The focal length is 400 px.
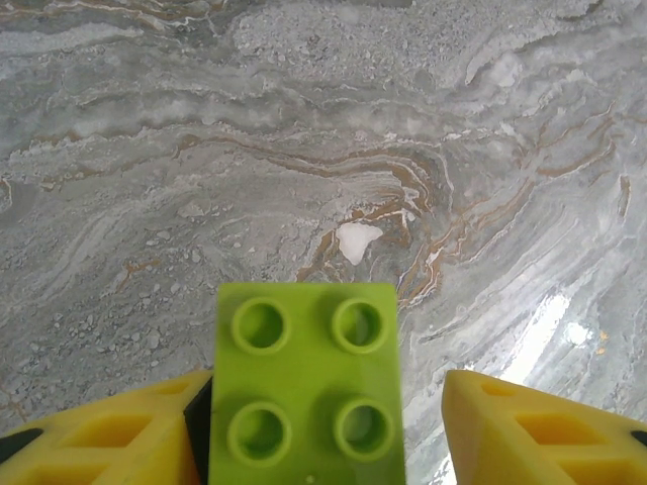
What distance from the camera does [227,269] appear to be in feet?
0.569

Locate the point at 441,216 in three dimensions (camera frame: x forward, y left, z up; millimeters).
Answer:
(193, -55, 13)

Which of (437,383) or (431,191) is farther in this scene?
(431,191)

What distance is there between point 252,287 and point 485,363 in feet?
0.474

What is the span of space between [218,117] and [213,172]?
29 mm

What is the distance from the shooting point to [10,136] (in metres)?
0.175

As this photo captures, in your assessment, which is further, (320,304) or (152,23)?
(152,23)

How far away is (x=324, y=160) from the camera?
0.192 m

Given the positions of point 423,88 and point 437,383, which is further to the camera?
point 423,88

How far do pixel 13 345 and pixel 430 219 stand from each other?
7.28 inches

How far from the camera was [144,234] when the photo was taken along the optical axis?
172mm

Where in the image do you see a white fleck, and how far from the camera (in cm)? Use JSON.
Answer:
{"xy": [356, 240], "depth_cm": 18.4}

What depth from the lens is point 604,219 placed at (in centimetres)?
20.4

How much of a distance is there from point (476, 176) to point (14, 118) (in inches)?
8.65

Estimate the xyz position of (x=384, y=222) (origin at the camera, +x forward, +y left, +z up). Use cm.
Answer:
(18.8, -2.7, 1.0)

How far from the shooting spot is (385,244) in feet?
0.609

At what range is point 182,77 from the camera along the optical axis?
0.193 metres

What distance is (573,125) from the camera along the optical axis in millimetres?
217
